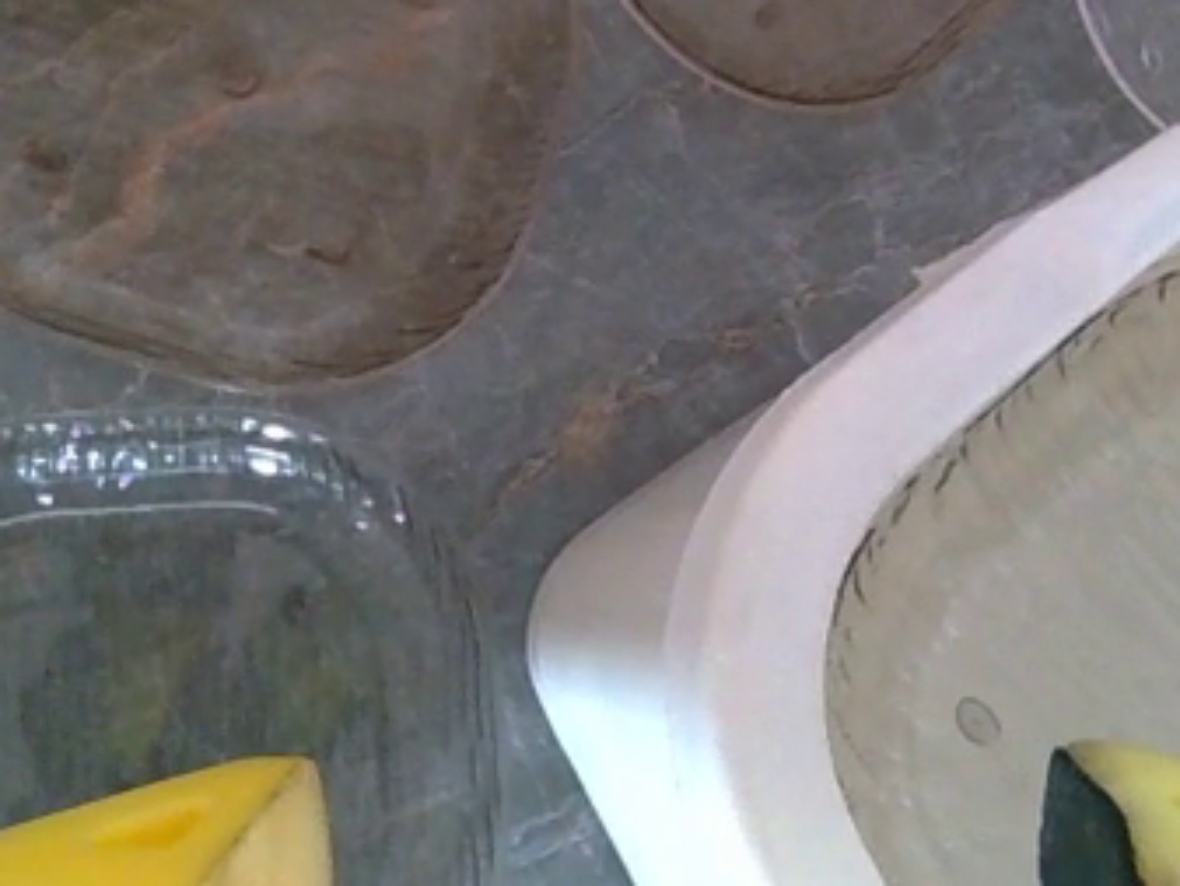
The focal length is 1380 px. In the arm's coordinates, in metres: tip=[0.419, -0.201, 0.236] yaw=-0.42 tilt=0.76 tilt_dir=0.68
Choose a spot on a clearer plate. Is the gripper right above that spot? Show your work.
Clearer plate: at (211, 57)
Spot straight below the gripper: (291, 670)
Gap right in the picture ≈ -0.023 m
Gap up in the picture ≈ 0.134 m
Picture right, in the arm's axes = (cos(yaw), sin(yaw)) = (cos(-0.42), sin(-0.42)) = (0.913, -0.408)
Picture up, in the arm's axes = (-sin(yaw), cos(yaw)) = (0.408, 0.913)
Move = gap right · picture right + gap up · picture up = -0.023 · (0.913, -0.408) + 0.134 · (0.408, 0.913) = (0.034, 0.132) m
Goal = tip + move = (0.419, -0.201) + (0.034, 0.132) = (0.453, -0.069) m
Length of the move = √(0.034² + 0.132²) = 0.136 m
Lined up (within 0.02 m)? 0.136 ≥ 0.02, so no
